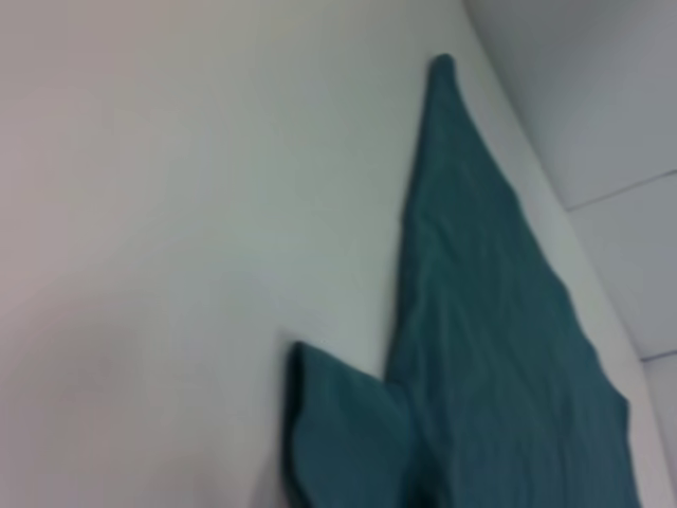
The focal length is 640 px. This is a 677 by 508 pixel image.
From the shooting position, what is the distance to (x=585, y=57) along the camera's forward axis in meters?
0.877

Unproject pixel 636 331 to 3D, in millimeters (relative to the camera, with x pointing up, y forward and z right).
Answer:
(-131, 1158, 542)

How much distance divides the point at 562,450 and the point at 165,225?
43.1 centimetres

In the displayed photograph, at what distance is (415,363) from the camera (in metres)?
0.343

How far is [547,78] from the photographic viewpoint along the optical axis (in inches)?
35.61

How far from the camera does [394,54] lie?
527 millimetres

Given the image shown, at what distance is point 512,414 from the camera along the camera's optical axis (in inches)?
17.97

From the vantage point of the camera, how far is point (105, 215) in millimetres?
202

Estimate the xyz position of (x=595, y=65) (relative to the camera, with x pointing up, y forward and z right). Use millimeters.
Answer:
(262, 881, 356)

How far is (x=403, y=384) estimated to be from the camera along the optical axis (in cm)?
33.0

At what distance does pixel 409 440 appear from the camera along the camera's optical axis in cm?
31.6

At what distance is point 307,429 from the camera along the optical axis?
0.820 ft

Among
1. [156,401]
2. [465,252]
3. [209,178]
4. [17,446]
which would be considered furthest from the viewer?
[465,252]

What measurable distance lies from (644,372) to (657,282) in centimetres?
19.5

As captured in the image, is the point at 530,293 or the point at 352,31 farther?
the point at 530,293

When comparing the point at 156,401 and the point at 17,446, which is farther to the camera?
the point at 156,401

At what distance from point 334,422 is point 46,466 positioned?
13.1cm

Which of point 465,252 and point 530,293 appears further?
point 530,293

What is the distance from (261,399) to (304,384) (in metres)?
0.028

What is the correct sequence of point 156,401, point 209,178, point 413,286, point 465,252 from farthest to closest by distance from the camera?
point 465,252, point 413,286, point 209,178, point 156,401

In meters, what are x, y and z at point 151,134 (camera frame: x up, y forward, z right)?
(0.045, 0.234, -0.065)

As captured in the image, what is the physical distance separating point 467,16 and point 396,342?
2.170 feet

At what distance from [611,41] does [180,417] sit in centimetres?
84.6
